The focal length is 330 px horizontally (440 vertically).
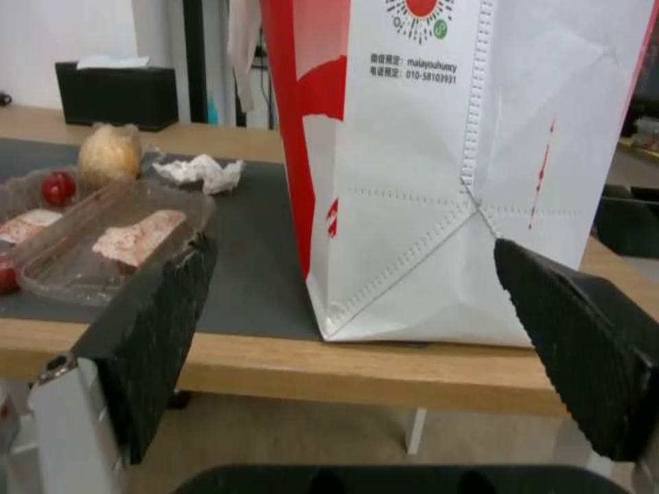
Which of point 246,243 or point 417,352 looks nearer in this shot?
point 417,352

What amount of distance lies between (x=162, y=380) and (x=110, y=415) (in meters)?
0.02

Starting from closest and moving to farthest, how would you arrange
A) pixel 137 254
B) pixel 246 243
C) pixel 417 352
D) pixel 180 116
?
pixel 417 352 → pixel 137 254 → pixel 246 243 → pixel 180 116

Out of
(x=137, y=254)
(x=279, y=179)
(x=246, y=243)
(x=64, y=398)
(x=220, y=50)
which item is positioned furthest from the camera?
(x=220, y=50)

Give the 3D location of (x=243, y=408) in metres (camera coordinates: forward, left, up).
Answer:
(1.166, 0.306, -0.433)

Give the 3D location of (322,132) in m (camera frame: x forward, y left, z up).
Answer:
(0.242, 0.005, 0.061)

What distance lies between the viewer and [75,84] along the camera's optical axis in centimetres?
69.4

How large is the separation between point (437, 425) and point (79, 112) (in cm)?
124.8

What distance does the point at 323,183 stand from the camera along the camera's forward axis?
24.8cm

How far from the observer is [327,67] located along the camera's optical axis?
229 mm

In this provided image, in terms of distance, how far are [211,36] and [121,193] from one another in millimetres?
967

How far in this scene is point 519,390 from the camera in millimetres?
250

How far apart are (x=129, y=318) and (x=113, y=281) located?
25.1 cm

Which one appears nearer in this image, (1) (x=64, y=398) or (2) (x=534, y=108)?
(1) (x=64, y=398)

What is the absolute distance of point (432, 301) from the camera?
25.9 cm

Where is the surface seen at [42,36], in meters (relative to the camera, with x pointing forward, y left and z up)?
(0.782, 0.677, 0.366)

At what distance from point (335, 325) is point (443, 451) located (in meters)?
1.03

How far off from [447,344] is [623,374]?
21.8 cm

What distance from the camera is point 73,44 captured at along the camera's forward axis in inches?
31.04

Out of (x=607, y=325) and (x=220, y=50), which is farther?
(x=220, y=50)

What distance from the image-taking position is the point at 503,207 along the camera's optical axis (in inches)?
9.49

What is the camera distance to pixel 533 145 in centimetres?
23.1

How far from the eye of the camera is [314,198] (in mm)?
260
